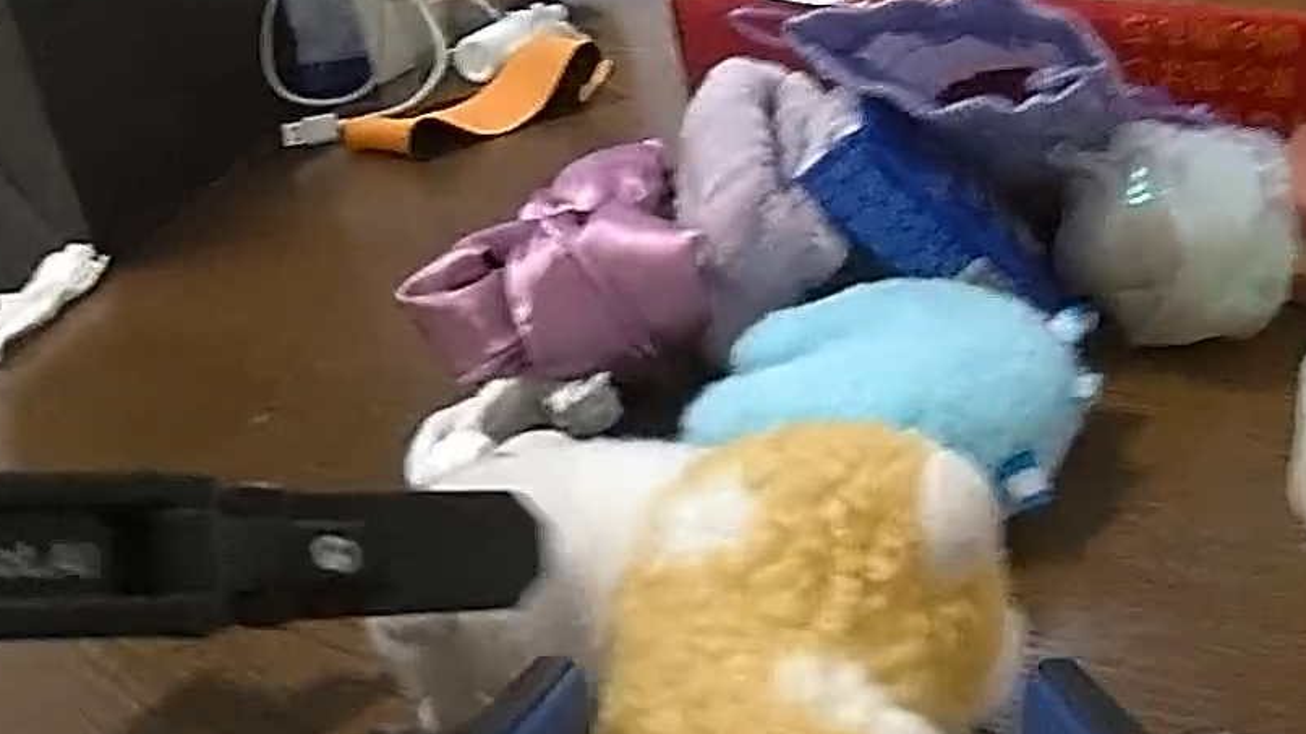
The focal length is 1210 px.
Input: Pushing the red box located at <1277, 17> from its right side in the image, would it travel toward the edge or the middle of the photo?
Output: The middle.
Input: The light blue plush located at <971, 367> would end up on which side, left or right, if the picture were turned through 180°?
Output: Left.
Input: If this photo were cut into a left photo and a right photo, which one, right or left, would the light blue plush located at <971, 367> mostly fit into?
Output: Right.
